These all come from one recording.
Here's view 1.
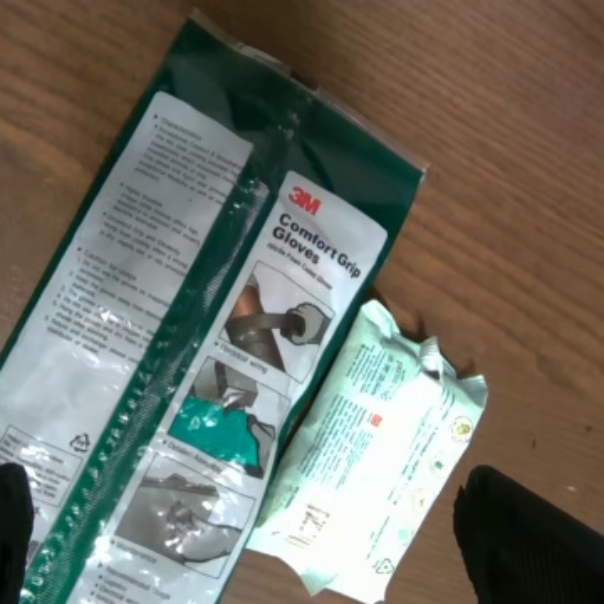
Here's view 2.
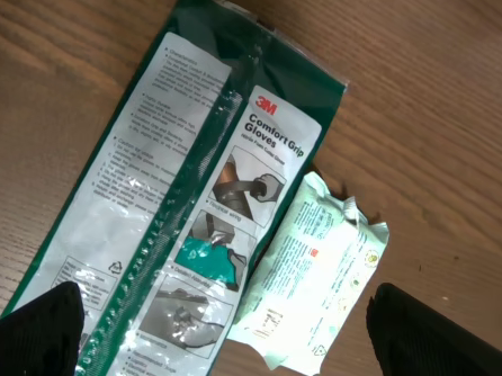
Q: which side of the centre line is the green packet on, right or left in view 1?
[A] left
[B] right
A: [A] left
